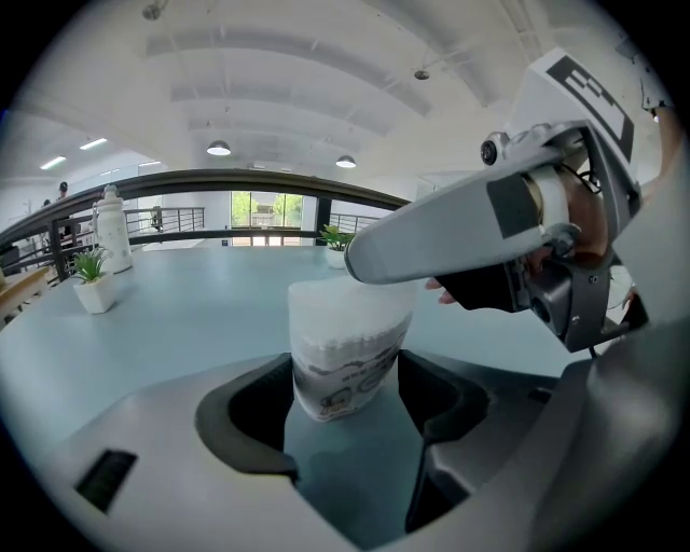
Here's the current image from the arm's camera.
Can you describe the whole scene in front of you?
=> I'm looking over a pale blue-green table in a bright indoor space, with a white printed package between my gripper's jaws and another robotic gripper reaching in from the right. Small potted plants and a white bottle stand on the table. Behind it are a dark railing, hanging lamps and windows showing greenery outside.
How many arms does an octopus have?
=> An octopus has eight arms.
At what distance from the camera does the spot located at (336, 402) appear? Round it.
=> Approx. 8 centimetres
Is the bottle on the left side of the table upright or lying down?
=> Standing upright
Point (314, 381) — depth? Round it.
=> Approx. 7 centimetres
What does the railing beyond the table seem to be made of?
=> The dark railing seems to be made of metal.
